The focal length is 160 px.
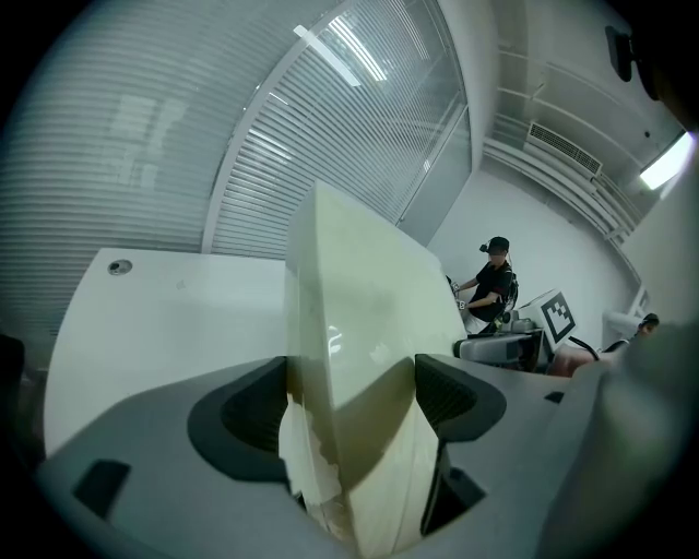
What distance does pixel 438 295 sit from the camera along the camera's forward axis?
0.477 feet

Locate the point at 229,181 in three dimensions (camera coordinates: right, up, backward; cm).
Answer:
(-35.0, 28.2, -37.7)

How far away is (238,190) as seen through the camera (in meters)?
0.415

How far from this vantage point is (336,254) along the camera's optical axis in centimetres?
9.1

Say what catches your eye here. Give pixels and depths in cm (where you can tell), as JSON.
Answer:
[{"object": "folder", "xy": [360, 360], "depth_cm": 7.2}, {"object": "person", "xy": [492, 285]}]

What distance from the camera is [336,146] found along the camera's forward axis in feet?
1.740

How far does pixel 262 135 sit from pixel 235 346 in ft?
1.818

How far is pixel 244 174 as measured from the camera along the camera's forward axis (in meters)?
0.395

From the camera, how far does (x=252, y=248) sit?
0.571 meters

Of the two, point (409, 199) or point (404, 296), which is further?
point (409, 199)

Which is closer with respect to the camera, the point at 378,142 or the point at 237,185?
the point at 237,185

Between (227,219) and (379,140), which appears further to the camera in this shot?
(379,140)

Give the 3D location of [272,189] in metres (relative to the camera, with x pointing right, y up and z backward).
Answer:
(-0.262, 0.303, -0.490)

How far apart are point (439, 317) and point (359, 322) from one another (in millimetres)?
92

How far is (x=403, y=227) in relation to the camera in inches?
48.98

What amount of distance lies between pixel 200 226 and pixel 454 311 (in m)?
0.642

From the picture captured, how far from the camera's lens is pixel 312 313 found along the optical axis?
0.242ft

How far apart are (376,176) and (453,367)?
900 millimetres
